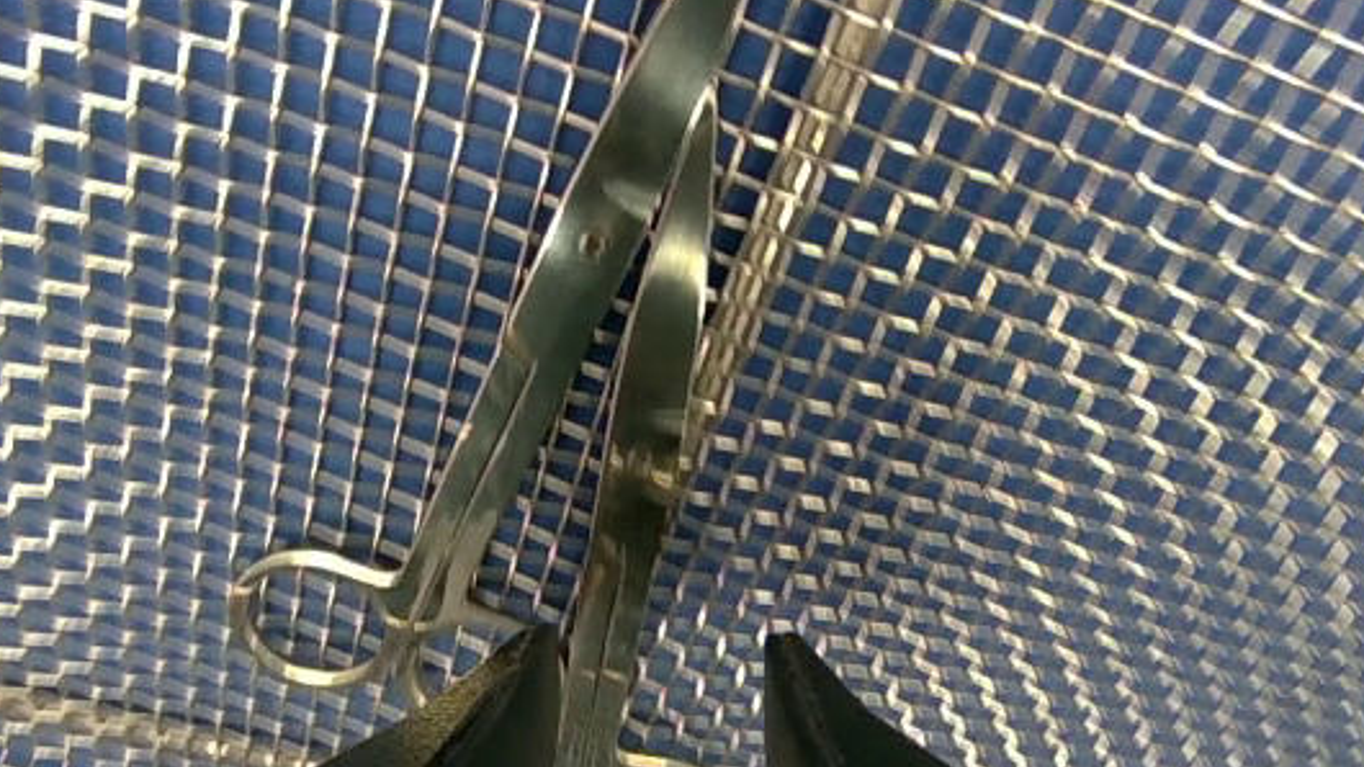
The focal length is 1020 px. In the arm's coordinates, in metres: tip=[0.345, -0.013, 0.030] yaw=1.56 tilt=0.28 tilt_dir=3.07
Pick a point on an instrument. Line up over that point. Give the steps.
Instrument: pixel (660, 122)
Going straight down, the gripper lands at: (665, 604)
Error right in the picture ≈ 0.001 m
Error up in the picture ≈ 0.073 m
Picture right, in the arm's axes = (cos(yaw), sin(yaw)) = (cos(1.56), sin(1.56)) = (0.011, 1.000)
Picture up, in the arm's axes = (-sin(yaw), cos(yaw)) = (-1.000, 0.011)
Move = error right × picture right + error up × picture up = 0.001 × (0.011, 1.000) + 0.073 × (-1.000, 0.011) = (-0.073, 0.002) m
Goal = tip + move = (0.345, -0.013) + (-0.073, 0.002) = (0.272, -0.011) m
Distance to move = √((-0.073)² + 0.002²) = 0.073 m
Lined up before the move (within 0.02 m)? 0.073 ≥ 0.02, so no
